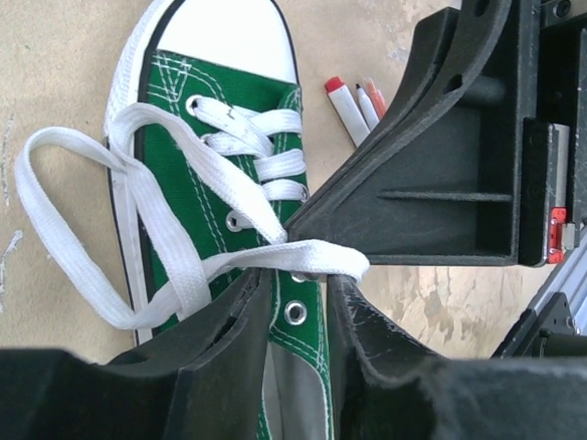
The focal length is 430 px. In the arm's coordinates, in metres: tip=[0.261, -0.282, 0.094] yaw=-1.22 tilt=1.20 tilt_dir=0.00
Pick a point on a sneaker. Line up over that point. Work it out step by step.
Sneaker: pixel (202, 159)
Going straight down, the gripper lands at: (189, 284)
Offset right in the picture ≈ -0.035 m (measured in the arm's xy plane; from this camera angle, the point appears right of the landing spot)
Offset up in the picture ≈ 0.036 m
Picture right, in the arm's axes = (cos(yaw), sin(yaw)) = (cos(-1.22), sin(-1.22)) = (0.344, -0.939)
Picture up, in the arm's axes = (-sin(yaw), cos(yaw)) = (0.939, 0.344)
Move = offset right × picture right + offset up × picture up = -0.035 × (0.344, -0.939) + 0.036 × (0.939, 0.344) = (0.022, 0.045) m
Target = tip + move = (0.261, -0.282) + (0.022, 0.045) = (0.283, -0.237) m
Distance to move = √(0.022² + 0.045²) = 0.050 m
Lined up before moving (within 0.02 m)? 0.050 ≥ 0.02, so no
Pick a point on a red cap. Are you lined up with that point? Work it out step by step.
Red cap: pixel (336, 82)
Going straight down, the gripper lands at: (189, 284)
Offset right in the picture ≈ 0.085 m
Offset up in the picture ≈ 0.132 m
Picture right, in the arm's axes = (cos(yaw), sin(yaw)) = (cos(-1.22), sin(-1.22)) = (0.344, -0.939)
Picture up, in the arm's axes = (-sin(yaw), cos(yaw)) = (0.939, 0.344)
Move = offset right × picture right + offset up × picture up = 0.085 × (0.344, -0.939) + 0.132 × (0.939, 0.344) = (0.153, -0.034) m
Target = tip + move = (0.261, -0.282) + (0.153, -0.034) = (0.414, -0.316) m
Distance to move = √(0.153² + (-0.034)²) = 0.157 m
Lined up (within 0.02 m)? 0.157 ≥ 0.02, so no
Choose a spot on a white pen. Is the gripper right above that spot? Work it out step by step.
White pen: pixel (368, 111)
Going straight down, the gripper lands at: (189, 284)
Offset right in the picture ≈ 0.119 m
Offset up in the picture ≈ 0.124 m
Picture right, in the arm's axes = (cos(yaw), sin(yaw)) = (cos(-1.22), sin(-1.22)) = (0.344, -0.939)
Picture up, in the arm's axes = (-sin(yaw), cos(yaw)) = (0.939, 0.344)
Move = offset right × picture right + offset up × picture up = 0.119 × (0.344, -0.939) + 0.124 × (0.939, 0.344) = (0.157, -0.069) m
Target = tip + move = (0.261, -0.282) + (0.157, -0.069) = (0.418, -0.351) m
Distance to move = √(0.157² + (-0.069)²) = 0.171 m
Lined up (within 0.02 m)? 0.171 ≥ 0.02, so no
